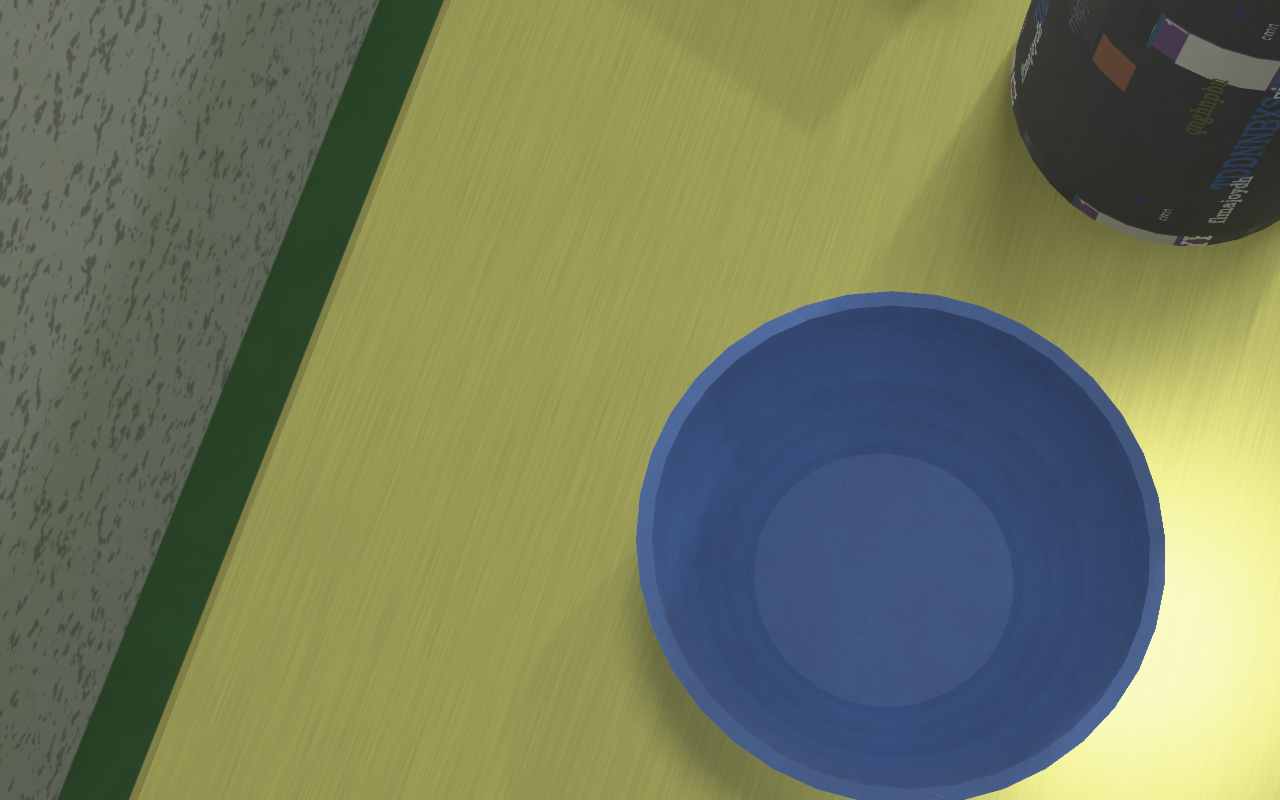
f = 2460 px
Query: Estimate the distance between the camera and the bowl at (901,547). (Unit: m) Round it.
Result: 0.49m
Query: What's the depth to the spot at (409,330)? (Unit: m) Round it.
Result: 0.51m
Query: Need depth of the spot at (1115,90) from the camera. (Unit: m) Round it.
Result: 0.47m
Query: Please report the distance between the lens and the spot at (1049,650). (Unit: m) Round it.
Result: 0.48m
